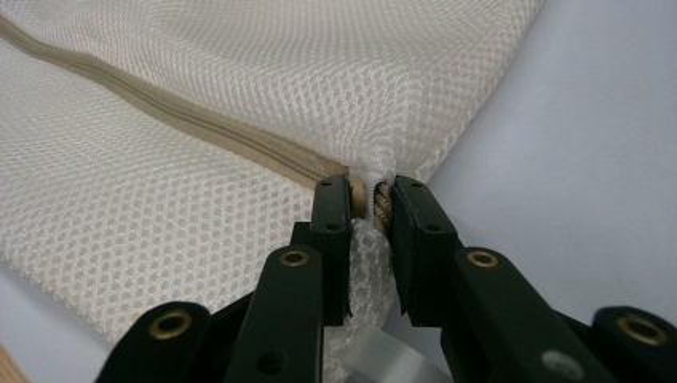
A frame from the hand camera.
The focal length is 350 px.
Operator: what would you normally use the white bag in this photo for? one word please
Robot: laundry
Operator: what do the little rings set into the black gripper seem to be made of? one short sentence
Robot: they look like they're made of a brass-coloured metal.
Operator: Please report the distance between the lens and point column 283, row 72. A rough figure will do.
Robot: around 13 centimetres
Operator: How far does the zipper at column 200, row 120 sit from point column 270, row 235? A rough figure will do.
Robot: around 8 centimetres
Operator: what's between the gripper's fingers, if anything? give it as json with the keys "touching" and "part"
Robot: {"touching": "white mesh bag", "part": "end of the zipper"}
